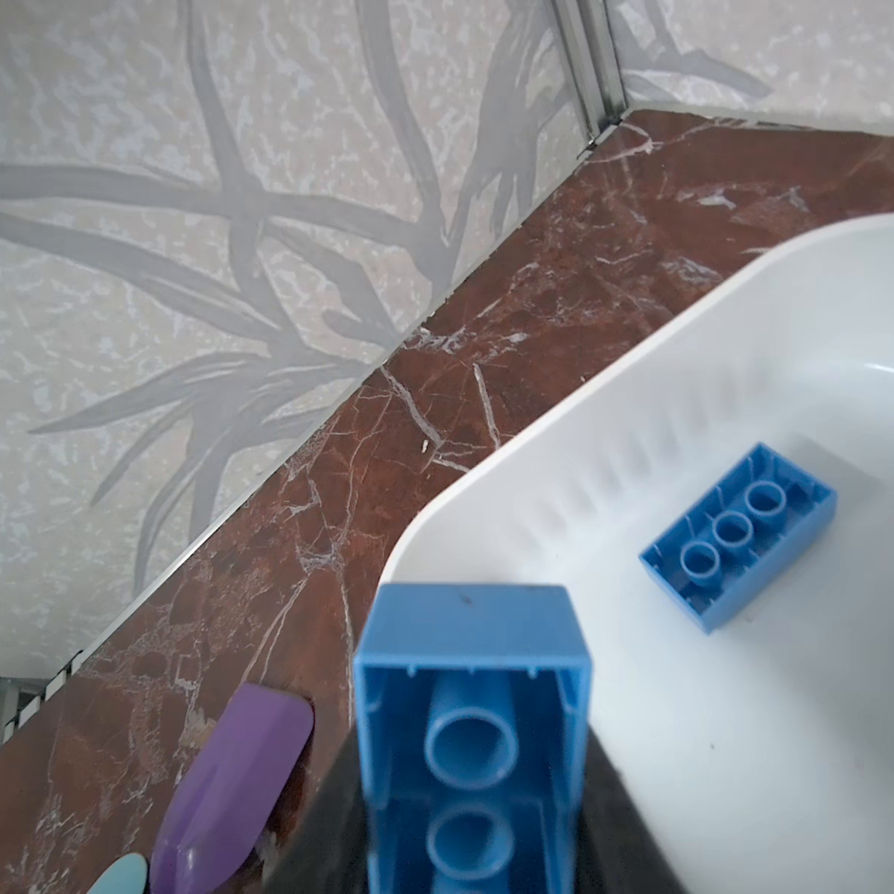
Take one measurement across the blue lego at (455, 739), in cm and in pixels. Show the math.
Real size ≈ 3.2 cm
Opposite edges: (358, 739), (586, 739)
Apparent size = 586 - 358 = 228 px
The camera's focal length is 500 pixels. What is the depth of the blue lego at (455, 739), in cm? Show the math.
Depth = focal length * real size / apparent size = 500 * 3.2 / 228 = 7.0 cm
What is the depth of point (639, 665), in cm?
20.0
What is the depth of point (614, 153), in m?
0.381
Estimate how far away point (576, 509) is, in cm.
23.4
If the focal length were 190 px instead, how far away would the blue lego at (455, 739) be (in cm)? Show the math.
Depth = focal length * real size / apparent size = 190 * 3.2 / 228 = 2.7 cm
